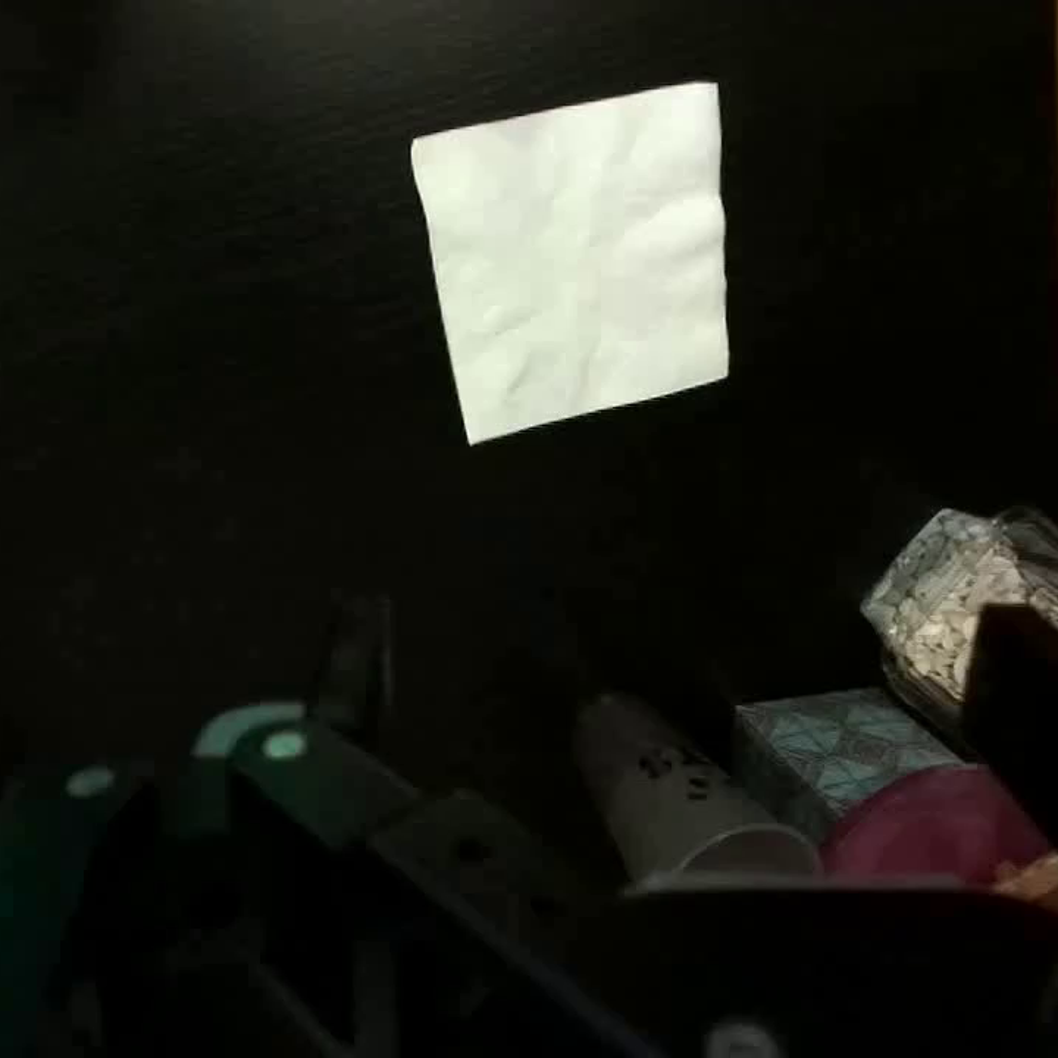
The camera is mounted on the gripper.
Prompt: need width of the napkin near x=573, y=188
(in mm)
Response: Around 167 mm.

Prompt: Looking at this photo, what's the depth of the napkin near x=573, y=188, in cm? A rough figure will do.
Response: Around 58 cm.

